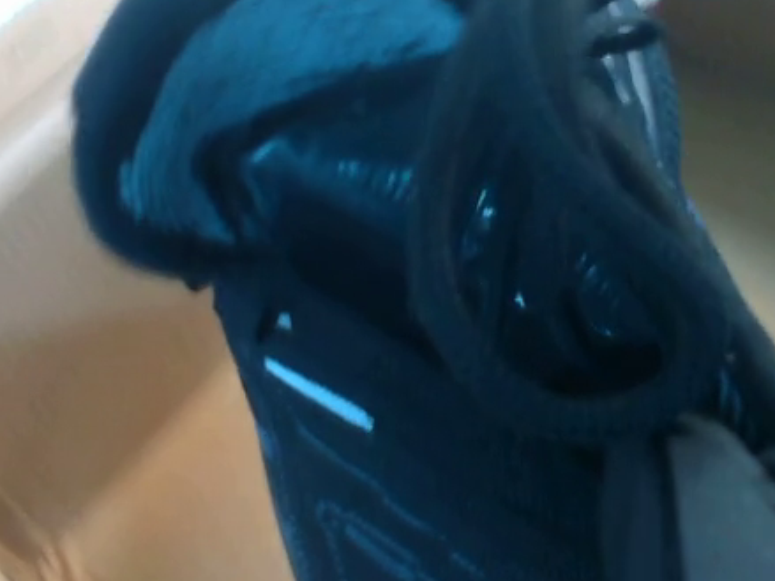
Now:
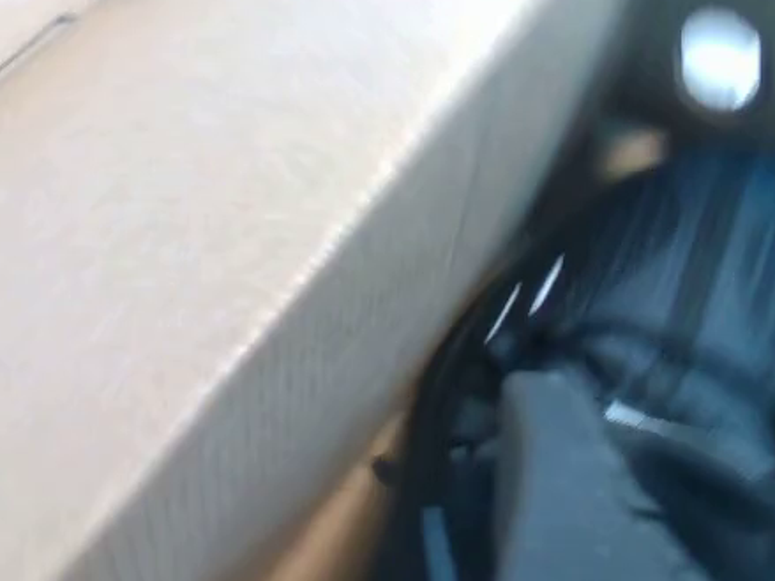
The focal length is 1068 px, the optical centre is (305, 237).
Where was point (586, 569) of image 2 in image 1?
on the gripper
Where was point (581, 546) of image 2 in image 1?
on the gripper
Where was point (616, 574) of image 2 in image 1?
on the gripper
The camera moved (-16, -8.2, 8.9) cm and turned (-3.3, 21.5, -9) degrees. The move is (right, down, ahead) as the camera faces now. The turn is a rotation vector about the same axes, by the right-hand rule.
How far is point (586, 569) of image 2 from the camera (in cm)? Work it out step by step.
In image 1: it moves with the camera, so can't triangulate
Estimated depth ~ 7.3 cm
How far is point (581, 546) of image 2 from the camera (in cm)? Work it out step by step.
In image 1: it moves with the camera, so can't triangulate
Estimated depth ~ 7.6 cm
